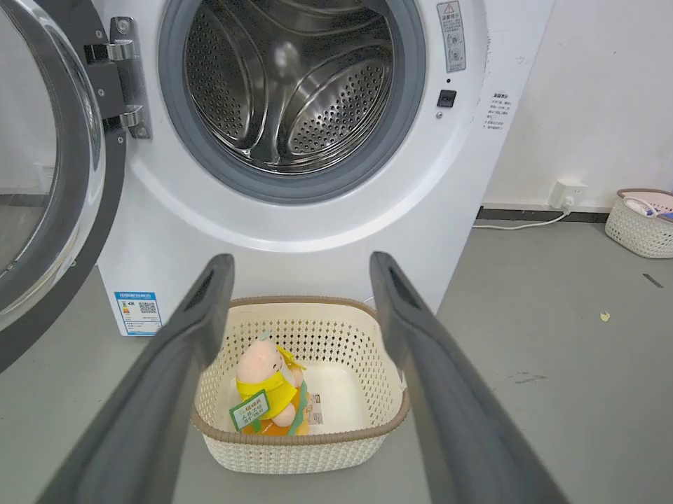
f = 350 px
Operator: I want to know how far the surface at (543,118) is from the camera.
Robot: 106.5 centimetres.
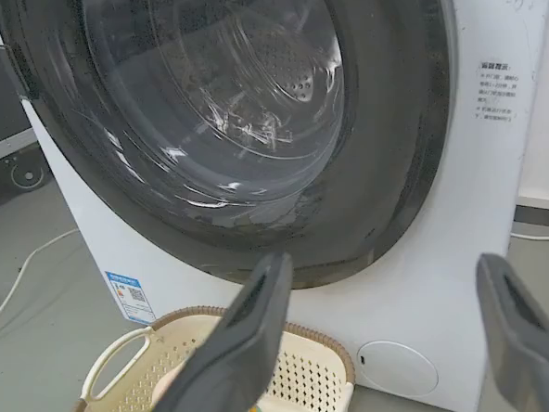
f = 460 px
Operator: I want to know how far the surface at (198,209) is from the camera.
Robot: 54.8 centimetres.
